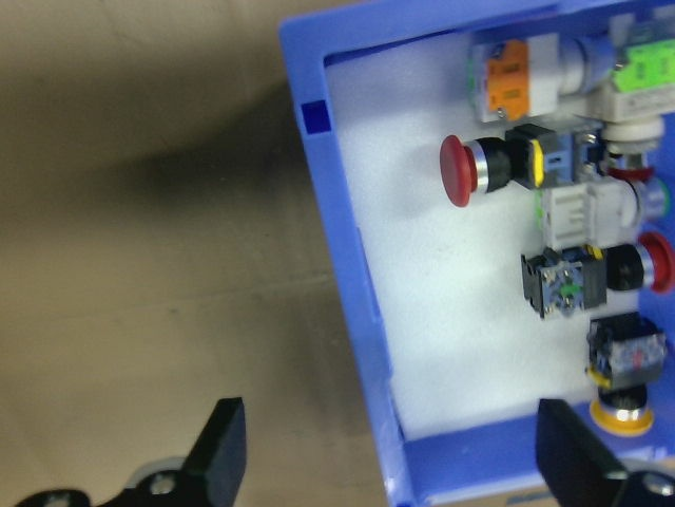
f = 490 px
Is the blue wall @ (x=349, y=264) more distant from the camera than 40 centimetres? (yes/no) No
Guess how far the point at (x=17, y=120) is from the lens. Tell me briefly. The camera sees the point at (x=17, y=120) at a depth of 28.4 centimetres.
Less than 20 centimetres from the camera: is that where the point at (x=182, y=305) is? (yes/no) No
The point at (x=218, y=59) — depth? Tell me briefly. The range from the camera to the point at (x=218, y=59) is 27.8 centimetres.
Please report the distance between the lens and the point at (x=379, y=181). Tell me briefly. From where the picture was taken, the point at (x=379, y=181) is about 28.6 centimetres away.
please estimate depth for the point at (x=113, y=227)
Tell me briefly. The z-distance from the camera to the point at (x=113, y=227) is 31.1 centimetres.
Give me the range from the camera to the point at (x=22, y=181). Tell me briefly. The point at (x=22, y=181) appears at a camera distance of 29.7 centimetres.
